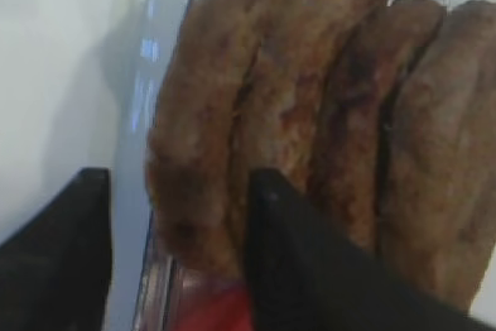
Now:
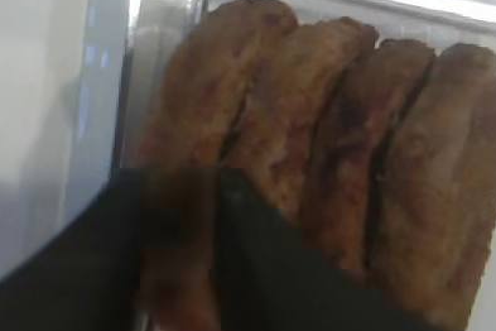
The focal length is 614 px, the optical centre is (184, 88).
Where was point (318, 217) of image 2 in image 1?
[328, 166]
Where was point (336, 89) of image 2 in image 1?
[345, 44]
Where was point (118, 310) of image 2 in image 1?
on the gripper
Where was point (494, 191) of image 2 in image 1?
out of view
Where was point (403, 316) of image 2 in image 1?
on the gripper
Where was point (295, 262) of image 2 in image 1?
on the gripper
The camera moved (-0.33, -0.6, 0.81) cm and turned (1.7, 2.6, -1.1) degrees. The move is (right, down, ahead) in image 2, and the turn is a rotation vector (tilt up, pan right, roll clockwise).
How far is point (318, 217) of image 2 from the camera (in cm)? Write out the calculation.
Match in image 1: (328, 166)
Lens distortion: small
With the camera's turn undone = (328, 166) rotated by (-1.7, -2.6, 1.1) degrees = (298, 186)
Parallax in y = 186 - 217 = -31 px
Pixels from centre = 186 - 88 = 98 px
Depth = (focal length * move down - pixels from centre * move ahead) / parallax = (614 * (-0.6) - 98 * 0.81) / (-31) = (-368.4 - 79.38) / (-31) = -447.78 / (-31) = 14.4 cm
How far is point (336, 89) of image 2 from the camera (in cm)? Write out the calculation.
Match in image 1: (345, 44)
Lens distortion: small
With the camera's turn undone = (345, 44) rotated by (-1.7, -2.6, 1.1) degrees = (316, 65)
Parallax in y = 65 - 89 = -24 px
Pixels from centre = 65 - 88 = -23 px
Depth = (focal length * move down - pixels from centre * move ahead) / parallax = (614 * (-0.6) - (-23) * 0.81) / (-24) = (-368.4 - (-18.63)) / (-24) = -349.77 / (-24) = 14.6 cm
